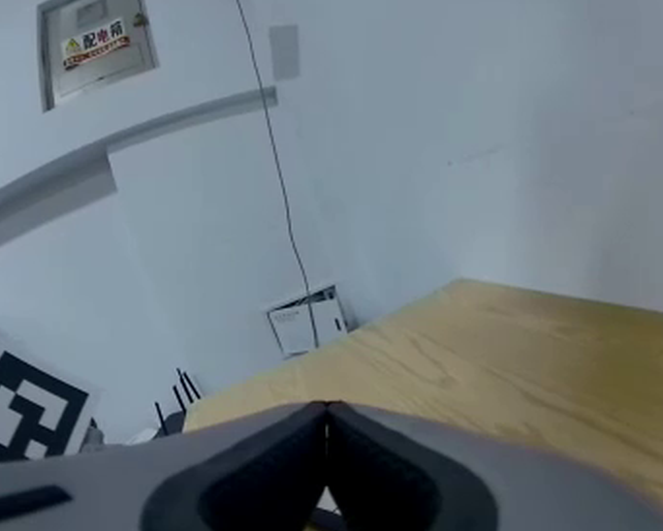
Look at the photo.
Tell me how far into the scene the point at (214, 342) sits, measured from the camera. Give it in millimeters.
The point at (214, 342) sits about 1024 mm away.
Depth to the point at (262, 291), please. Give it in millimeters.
The depth is 1064 mm.
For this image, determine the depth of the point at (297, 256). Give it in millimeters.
About 1092 mm from the camera.
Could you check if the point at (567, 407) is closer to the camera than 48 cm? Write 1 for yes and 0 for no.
1
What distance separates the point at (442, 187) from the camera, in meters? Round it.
The point at (442, 187) sits about 0.56 m away.
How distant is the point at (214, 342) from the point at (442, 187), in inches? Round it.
About 36 in apart.
